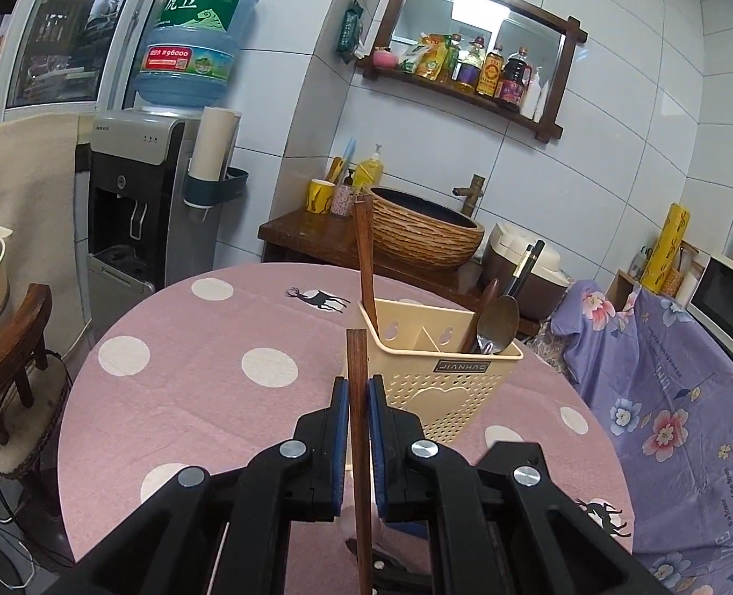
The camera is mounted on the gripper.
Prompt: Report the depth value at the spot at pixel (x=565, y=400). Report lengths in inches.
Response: Estimated at 19.6 inches.

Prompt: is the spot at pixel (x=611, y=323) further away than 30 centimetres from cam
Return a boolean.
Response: True

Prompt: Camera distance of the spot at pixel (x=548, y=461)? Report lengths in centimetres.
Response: It's roughly 35.7 centimetres from the lens.

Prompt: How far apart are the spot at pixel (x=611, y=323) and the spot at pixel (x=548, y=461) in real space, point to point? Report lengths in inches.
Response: Best guess: 23.4 inches.

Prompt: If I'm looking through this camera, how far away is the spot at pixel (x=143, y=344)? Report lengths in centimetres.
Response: 33.3 centimetres from the camera.

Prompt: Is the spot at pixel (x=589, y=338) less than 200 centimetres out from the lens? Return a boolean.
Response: True

